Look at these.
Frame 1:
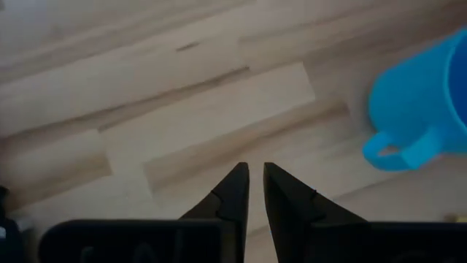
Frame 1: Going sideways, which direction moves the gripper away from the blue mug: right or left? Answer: Left
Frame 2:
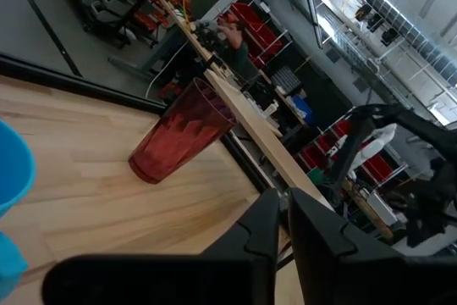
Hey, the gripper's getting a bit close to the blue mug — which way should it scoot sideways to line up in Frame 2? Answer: Left
